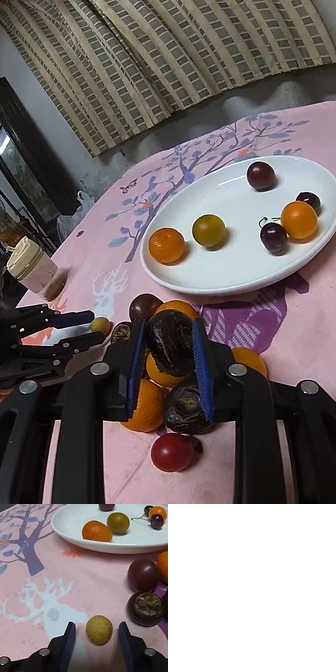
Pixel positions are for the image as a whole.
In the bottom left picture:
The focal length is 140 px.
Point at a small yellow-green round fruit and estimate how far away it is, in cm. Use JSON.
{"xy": [99, 633], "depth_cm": 11.5}
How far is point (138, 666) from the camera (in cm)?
7.0
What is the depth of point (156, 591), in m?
0.158
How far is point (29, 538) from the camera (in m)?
0.251
